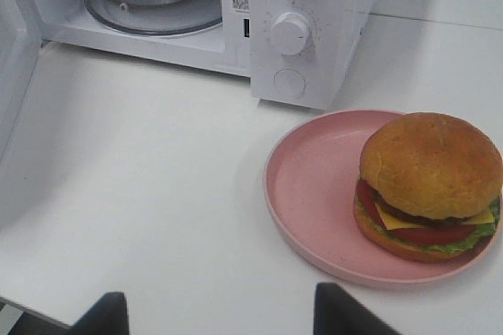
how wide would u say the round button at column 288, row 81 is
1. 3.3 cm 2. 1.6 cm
1
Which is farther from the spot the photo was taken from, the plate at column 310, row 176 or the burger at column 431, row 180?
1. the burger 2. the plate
2
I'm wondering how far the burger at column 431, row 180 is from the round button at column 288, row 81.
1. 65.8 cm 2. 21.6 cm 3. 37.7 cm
2
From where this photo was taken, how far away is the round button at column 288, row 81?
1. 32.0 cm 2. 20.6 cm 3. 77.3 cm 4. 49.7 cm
4
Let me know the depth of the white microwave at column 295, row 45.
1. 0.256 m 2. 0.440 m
2
